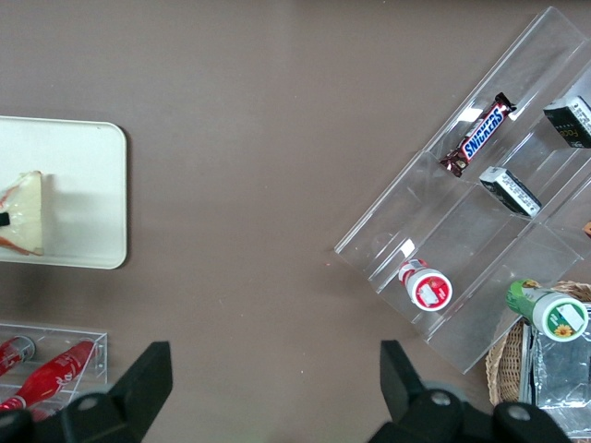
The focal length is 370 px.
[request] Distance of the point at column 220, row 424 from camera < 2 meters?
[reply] yep
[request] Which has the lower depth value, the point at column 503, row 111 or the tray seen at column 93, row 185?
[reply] point at column 503, row 111
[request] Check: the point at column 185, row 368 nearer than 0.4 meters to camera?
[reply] nope
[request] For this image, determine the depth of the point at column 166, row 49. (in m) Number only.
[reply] 0.601
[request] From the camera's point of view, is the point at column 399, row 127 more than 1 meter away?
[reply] nope
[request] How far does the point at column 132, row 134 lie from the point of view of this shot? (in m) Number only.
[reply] 0.624
